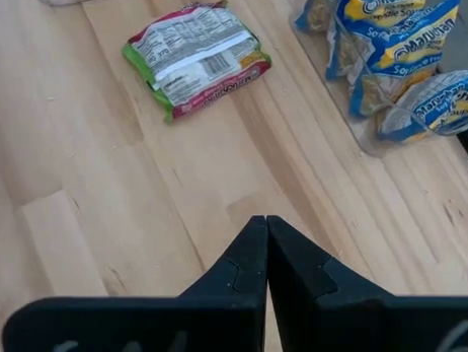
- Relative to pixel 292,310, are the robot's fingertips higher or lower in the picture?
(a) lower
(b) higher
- b
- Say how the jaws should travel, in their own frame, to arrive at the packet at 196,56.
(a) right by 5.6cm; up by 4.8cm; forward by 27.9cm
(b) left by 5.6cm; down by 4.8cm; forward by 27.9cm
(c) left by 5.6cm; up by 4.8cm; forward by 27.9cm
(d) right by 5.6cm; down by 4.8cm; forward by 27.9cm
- c
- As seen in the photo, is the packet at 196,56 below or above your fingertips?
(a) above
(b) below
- a
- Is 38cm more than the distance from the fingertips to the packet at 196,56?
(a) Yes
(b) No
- a
